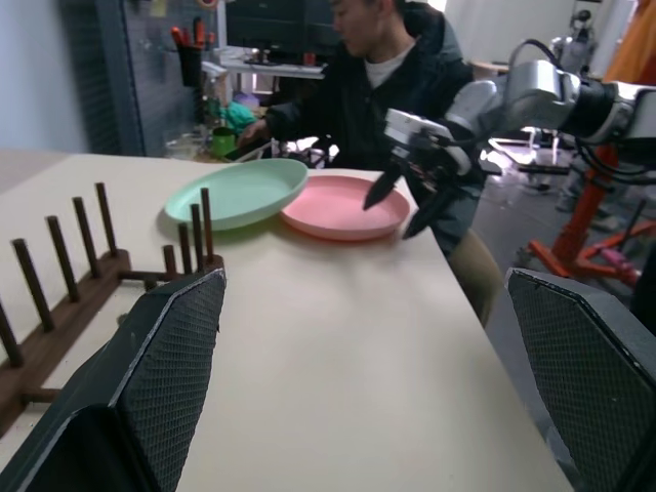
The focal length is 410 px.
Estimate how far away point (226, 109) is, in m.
1.44
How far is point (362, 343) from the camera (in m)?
0.34
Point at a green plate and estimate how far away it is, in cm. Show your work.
Position in the image: (249, 192)
Edge pixels: (168, 215), (306, 176)
Apparent span = sqrt((306 - 168)^2 + (215 - 176)^2) = 143 px
True span ≈ 18.8 cm
Distance from the camera = focal length * true span / apparent span = 410 * 18.8 / 143 = 53.9 cm
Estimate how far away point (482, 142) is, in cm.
45.8
